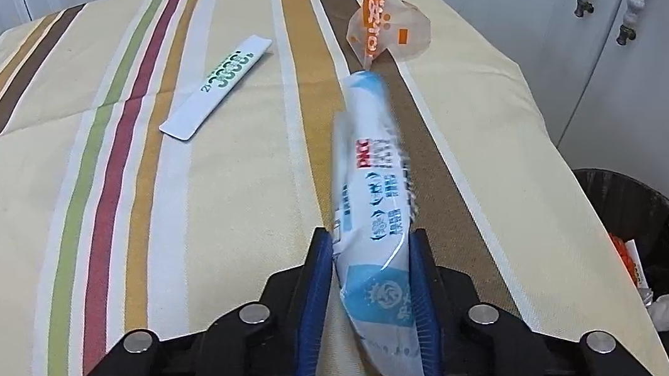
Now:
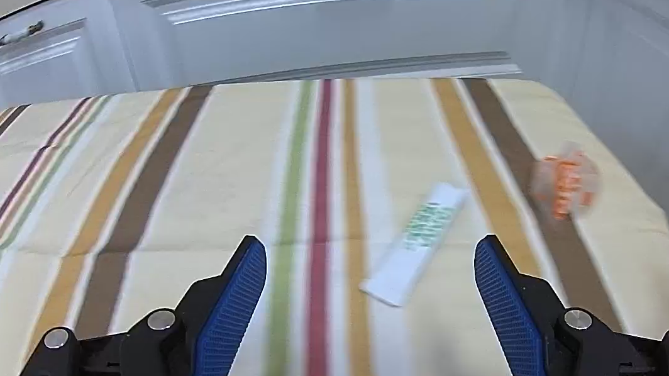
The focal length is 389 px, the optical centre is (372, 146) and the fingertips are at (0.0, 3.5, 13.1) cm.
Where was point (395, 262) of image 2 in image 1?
[190, 102]
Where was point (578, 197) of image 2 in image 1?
[393, 35]
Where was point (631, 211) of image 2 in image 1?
[468, 56]
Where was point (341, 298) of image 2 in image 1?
[139, 140]
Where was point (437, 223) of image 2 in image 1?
[236, 67]
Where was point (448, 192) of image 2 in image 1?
[254, 42]
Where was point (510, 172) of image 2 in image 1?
[331, 26]
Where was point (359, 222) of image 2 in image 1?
[174, 79]
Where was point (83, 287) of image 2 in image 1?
out of view
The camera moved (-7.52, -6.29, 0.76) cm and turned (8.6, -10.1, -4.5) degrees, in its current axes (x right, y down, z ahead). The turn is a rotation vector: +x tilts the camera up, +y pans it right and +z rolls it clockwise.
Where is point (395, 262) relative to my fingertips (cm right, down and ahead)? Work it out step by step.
In image 1: (190, 102)
Lens distortion: too large to triangulate
Estimated depth ≈ 20.7 cm
Right of the camera ≈ 1.3 cm
Down from the camera ≈ 6.4 cm
From the fingertips = (right, down, depth) - fingertips = (1.3, 6.4, 20.7) - (0.0, 3.5, 13.1) = (1.3, 2.9, 7.6) cm
Is that point where the fingertips would close? no
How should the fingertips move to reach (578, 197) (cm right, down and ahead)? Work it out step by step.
In image 1: (393, 35)
Lens distortion: too large to triangulate
Estimated depth ≈ 21.9 cm
Right of the camera ≈ 13.0 cm
Down from the camera ≈ 3.3 cm
From the fingertips = (right, down, depth) - fingertips = (13.0, 3.3, 21.9) - (0.0, 3.5, 13.1) = (13.0, -0.2, 8.8) cm
Is that point where the fingertips would close? no
